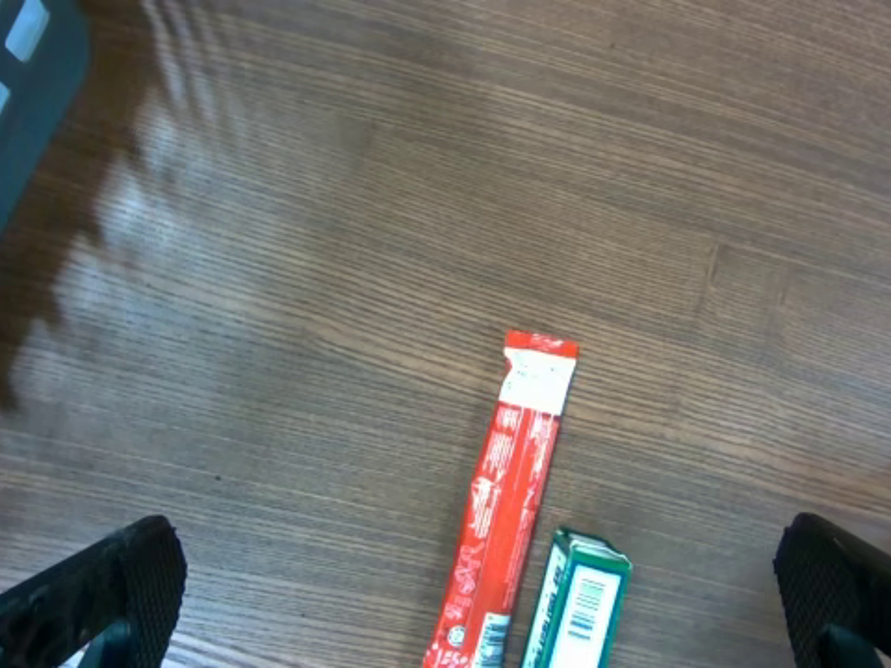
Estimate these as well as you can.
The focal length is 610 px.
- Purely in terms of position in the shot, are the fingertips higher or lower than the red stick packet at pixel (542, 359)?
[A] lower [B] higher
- A
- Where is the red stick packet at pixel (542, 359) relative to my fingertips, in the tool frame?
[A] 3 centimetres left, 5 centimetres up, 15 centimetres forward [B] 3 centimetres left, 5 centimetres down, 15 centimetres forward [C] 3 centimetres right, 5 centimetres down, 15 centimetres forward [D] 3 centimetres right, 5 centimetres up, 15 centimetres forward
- C
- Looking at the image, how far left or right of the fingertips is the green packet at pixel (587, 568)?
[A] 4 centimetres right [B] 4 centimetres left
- A
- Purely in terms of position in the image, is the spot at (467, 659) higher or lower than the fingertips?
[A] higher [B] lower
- B
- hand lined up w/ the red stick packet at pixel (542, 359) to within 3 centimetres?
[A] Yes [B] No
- B
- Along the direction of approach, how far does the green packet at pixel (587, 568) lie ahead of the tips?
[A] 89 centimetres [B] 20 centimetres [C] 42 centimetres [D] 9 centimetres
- D
